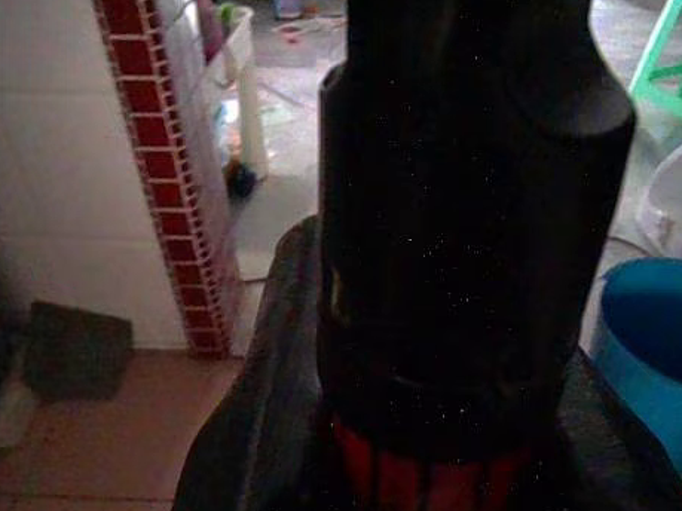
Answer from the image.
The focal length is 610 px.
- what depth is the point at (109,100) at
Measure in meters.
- 0.820 meters
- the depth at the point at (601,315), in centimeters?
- 82.2 centimeters
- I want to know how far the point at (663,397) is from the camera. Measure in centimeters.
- 75.2 centimeters
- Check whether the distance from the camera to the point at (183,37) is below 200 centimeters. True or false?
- True
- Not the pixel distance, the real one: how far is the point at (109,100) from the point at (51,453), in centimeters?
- 54.5 centimeters
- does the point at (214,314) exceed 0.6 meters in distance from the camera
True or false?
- True
